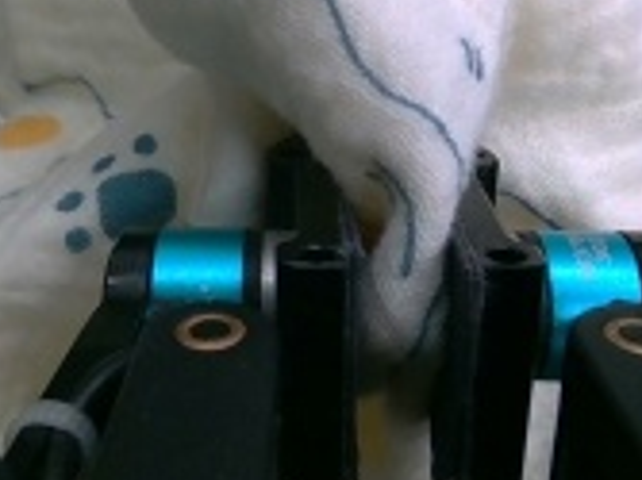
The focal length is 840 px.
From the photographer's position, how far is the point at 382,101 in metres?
0.086

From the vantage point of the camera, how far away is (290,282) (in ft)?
0.262

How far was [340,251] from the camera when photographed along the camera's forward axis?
0.081 metres

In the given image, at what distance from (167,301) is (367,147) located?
0.026 m

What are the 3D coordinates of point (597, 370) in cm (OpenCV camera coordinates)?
(2.2, 1.0, 7.0)

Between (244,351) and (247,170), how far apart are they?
0.134 ft

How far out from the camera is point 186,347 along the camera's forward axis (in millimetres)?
70

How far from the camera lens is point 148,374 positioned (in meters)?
0.067

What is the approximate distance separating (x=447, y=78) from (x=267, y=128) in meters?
0.027

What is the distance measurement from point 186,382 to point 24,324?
49 mm

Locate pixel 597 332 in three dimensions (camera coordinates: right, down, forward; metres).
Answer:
(0.024, 0.008, 0.074)

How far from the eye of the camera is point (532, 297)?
8.0cm

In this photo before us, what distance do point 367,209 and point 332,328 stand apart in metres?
0.017

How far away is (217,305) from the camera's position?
2.99 inches

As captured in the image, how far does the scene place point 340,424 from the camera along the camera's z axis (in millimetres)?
84

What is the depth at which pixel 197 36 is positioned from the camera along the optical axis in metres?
0.091

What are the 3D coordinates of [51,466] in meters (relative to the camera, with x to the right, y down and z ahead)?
(-0.020, 0.016, 0.062)

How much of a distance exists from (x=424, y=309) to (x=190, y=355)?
1.25 inches
